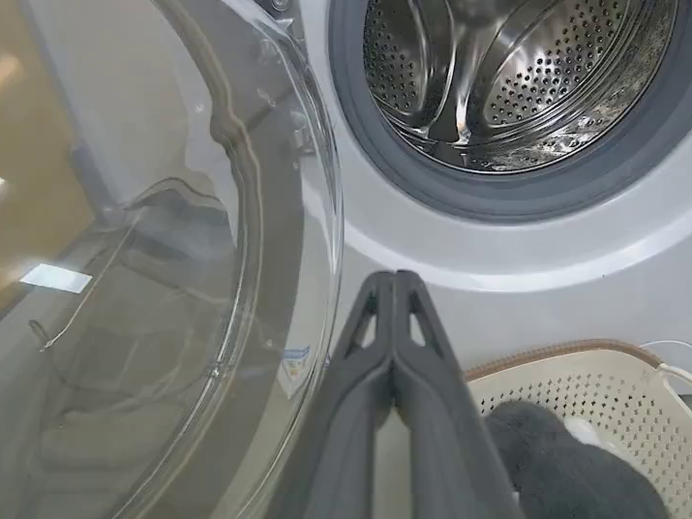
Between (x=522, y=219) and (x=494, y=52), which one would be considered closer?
(x=522, y=219)

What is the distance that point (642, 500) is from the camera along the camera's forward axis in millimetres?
415

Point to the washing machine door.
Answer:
(78, 308)

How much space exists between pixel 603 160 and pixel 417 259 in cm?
21.4

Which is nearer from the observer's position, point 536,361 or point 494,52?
point 536,361

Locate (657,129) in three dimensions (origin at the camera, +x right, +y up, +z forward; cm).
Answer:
(28.4, 12.0, 40.0)

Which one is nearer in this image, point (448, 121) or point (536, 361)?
point (536, 361)

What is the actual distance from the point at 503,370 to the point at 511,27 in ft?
1.702

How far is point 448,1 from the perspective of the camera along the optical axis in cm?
69.2

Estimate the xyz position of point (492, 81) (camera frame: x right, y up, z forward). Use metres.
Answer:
(0.238, 0.292, 0.755)

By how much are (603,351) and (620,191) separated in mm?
203

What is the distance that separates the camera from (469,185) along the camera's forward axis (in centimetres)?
47.5

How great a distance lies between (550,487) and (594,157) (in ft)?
1.087

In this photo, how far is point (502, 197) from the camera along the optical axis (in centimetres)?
47.0

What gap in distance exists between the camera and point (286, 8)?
384 mm

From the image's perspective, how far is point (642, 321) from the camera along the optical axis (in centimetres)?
51.5

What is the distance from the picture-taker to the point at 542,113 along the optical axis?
742mm

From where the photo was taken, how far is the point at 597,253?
0.484 metres
